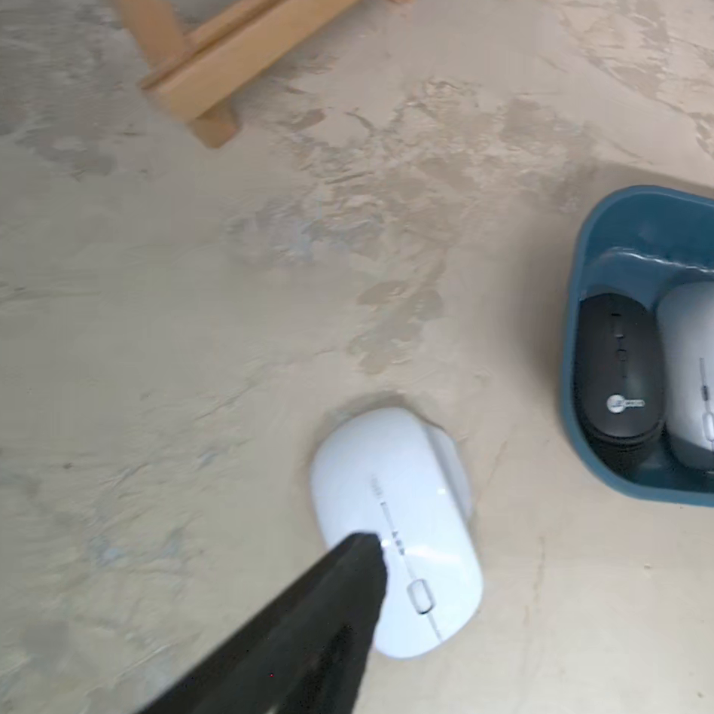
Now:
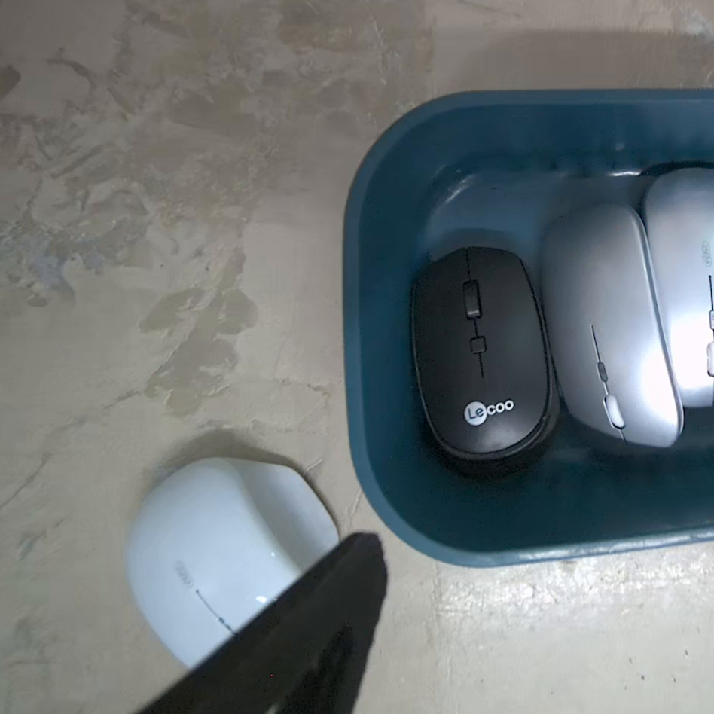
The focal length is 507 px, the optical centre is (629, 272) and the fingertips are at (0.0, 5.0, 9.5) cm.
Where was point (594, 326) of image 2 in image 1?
[702, 360]
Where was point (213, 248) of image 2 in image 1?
[424, 257]
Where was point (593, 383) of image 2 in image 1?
[695, 402]
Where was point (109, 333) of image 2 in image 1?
[332, 299]
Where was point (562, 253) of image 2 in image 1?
[677, 309]
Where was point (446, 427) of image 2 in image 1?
[590, 410]
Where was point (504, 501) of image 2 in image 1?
[623, 478]
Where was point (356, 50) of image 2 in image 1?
[546, 157]
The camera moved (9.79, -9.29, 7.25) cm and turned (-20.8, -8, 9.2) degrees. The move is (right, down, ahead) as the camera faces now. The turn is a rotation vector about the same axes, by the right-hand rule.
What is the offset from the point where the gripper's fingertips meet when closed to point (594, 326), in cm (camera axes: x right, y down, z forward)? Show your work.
In image 1: (702, 360)
Lens distortion: small
With the camera's turn undone = (702, 360) rotated by (20.8, 8, -9.2) degrees = (776, 155)
Disparity in x = 776 − 594 = 182 px
Pixels from centre = 776 − 629 = 147 px
Depth = (focal length × move right − pixels from centre × move ahead) / disparity = (507 × 9.79 − 147 × 7.25) / 182 = (4963.53 − 1065.75) / 182 = 3897.78 / 182 = 21.4 cm
Right of the camera ≈ -1.5 cm
Down from the camera ≈ 2.1 cm
From the fingertips = (right, down, depth) − fingertips = (-1.5, 2.1, 21.4) − (0.0, 5.0, 9.5) = (-1.5, -2.9, 11.9) cm
If I closed now, would that point be between the fingertips? no
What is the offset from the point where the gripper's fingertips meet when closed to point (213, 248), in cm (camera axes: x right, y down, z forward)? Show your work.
In image 1: (424, 257)
Lens distortion: small
With the camera's turn undone = (424, 257) rotated by (20.8, 8, -9.2) degrees = (477, 98)
Disparity in x = 477 − 213 = 264 px
Pixels from centre = 477 − 629 = -152 px
Depth = (focal length × move right − pixels from centre × move ahead) / disparity = (507 × 9.79 − (-152) × 7.25) / 264 = (4963.53 − (-1102)) / 264 = 6065.53 / 264 = 23.0 cm
Right of the camera = (x − centre x) × depth / focal length = (213 − 629) × 23.0 / 507 = -18.9 cm
Down from the camera = (y − centre y) × depth / focal length = (248 − 272) × 23.0 / 507 = -1.1 cm
From the fingertips = (right, down, depth) − fingertips = (-18.9, -1.1, 23.0) − (0.0, 5.0, 9.5) = (-18.9, -6.1, 13.5) cm
If I closed now, would that point be between the fingertips? no
